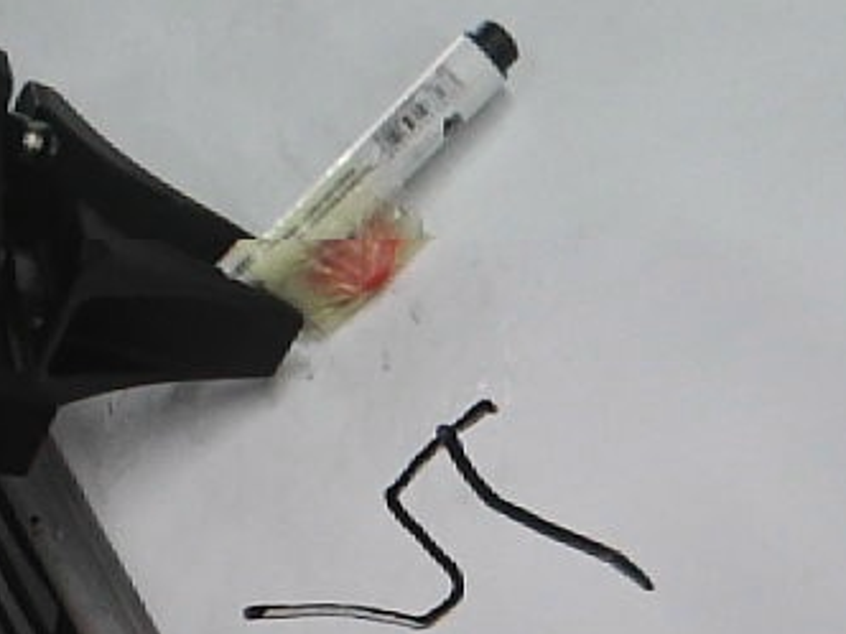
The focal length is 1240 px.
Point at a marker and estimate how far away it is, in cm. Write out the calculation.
Pixel: (465, 77)
Endpoints: (251, 281), (513, 38)
Size in pixels = sqrt((513 - 251)**2 + (281 - 38)**2) = 357 px
Real size ~ 9.4 cm
Distance = focal length * real size / size in pixels = 1240 * 9.4 / 357 = 32.6 cm
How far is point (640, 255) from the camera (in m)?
0.302
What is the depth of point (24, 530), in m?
0.369
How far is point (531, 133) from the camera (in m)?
0.325
